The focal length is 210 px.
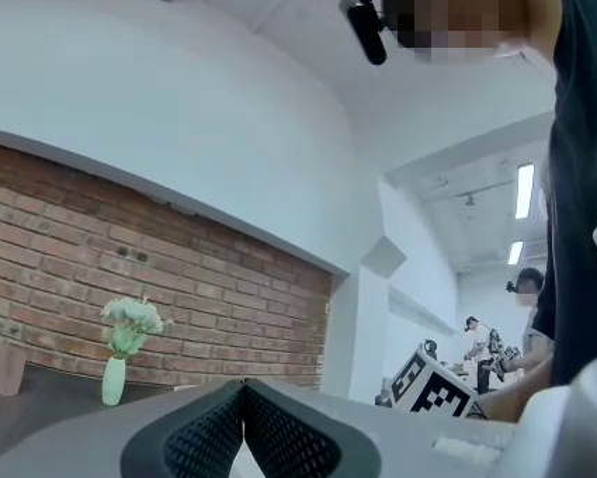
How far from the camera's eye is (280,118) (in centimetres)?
119.4

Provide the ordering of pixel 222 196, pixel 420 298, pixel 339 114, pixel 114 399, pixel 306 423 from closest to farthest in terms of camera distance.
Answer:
pixel 306 423, pixel 114 399, pixel 222 196, pixel 339 114, pixel 420 298

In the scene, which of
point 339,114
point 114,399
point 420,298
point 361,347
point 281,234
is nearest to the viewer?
point 114,399

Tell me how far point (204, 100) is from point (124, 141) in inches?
17.64

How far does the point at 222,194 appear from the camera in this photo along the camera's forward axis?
30.83 inches

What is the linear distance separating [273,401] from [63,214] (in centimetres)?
86.9

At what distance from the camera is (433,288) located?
272.3cm

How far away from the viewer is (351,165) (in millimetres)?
1692

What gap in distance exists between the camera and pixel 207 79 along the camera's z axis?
89.0 cm

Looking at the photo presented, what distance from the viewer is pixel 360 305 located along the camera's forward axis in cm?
120.5

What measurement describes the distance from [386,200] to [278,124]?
0.825 metres

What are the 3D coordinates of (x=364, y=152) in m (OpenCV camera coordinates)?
(0.549, -0.703, 1.731)

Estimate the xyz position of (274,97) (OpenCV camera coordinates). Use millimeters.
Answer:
(-111, -886, 1229)

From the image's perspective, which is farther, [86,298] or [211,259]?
[211,259]

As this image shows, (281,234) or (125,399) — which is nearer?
(125,399)

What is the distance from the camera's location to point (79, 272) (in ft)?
1.477

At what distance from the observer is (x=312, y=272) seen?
50.00 inches

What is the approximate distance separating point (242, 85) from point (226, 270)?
103.0cm

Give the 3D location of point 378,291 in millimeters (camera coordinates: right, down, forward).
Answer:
(540, 336, 1390)

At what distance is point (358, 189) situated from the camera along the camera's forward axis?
1493mm

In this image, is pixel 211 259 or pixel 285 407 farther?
pixel 211 259

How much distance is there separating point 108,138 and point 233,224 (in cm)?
56.8

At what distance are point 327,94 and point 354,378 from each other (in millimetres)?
2251
